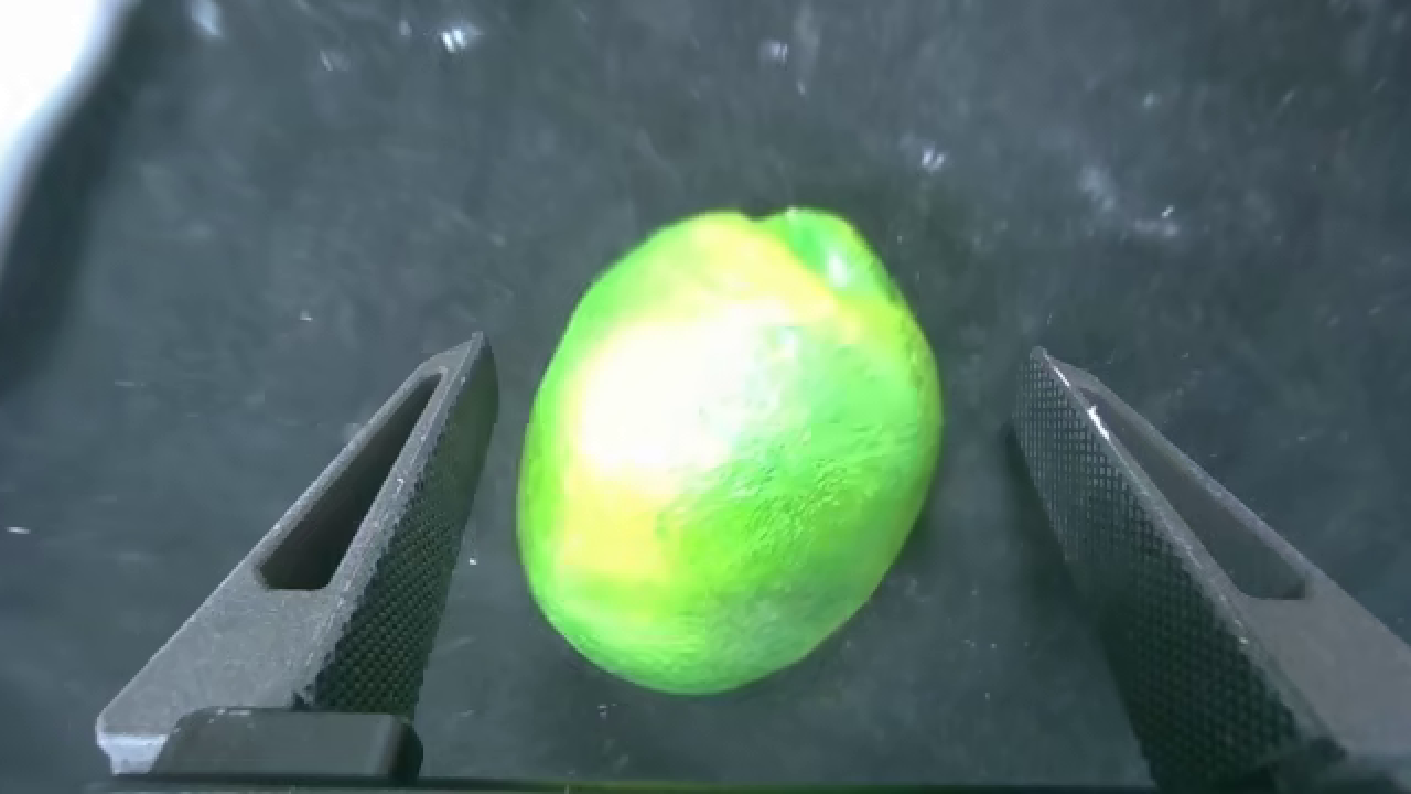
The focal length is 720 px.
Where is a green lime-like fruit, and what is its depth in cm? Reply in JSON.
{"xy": [733, 440], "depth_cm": 8.5}
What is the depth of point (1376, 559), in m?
0.138
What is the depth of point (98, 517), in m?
0.156
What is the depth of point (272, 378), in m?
0.150
